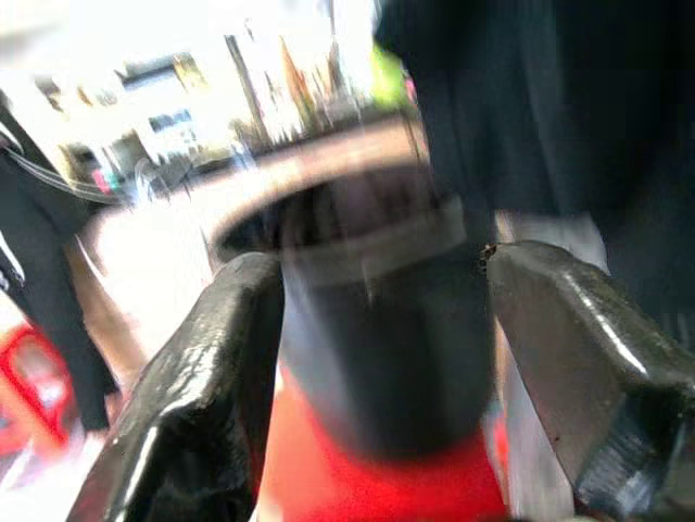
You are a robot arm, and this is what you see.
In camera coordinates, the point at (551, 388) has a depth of 7.7 centimetres.
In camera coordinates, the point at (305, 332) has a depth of 35.8 centimetres.
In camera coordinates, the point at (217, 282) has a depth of 8.0 centimetres.
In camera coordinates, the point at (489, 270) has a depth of 10.8 centimetres.
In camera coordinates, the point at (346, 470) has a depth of 46.4 centimetres.
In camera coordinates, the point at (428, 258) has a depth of 31.8 centimetres.
